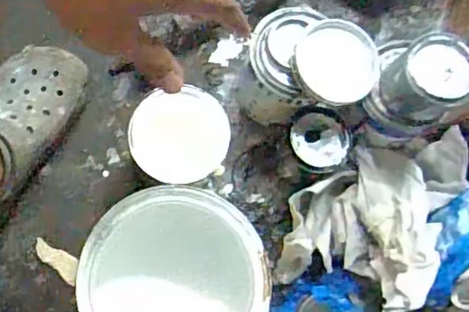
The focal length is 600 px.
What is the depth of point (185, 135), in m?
0.623
